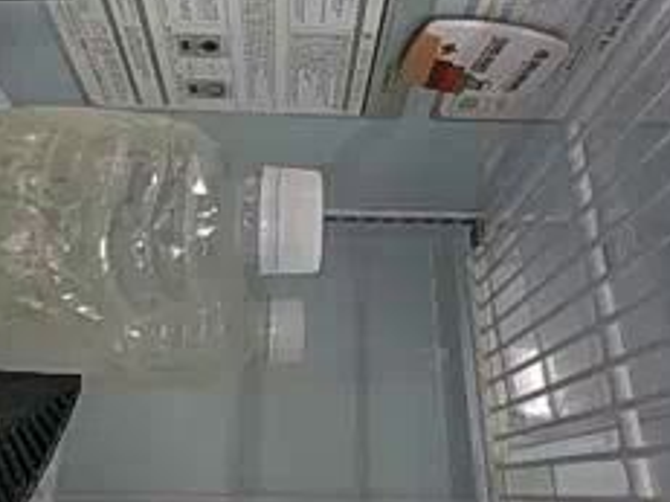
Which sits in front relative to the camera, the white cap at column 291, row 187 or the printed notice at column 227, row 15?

The white cap

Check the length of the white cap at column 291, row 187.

29 millimeters

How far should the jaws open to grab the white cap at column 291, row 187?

16 millimeters

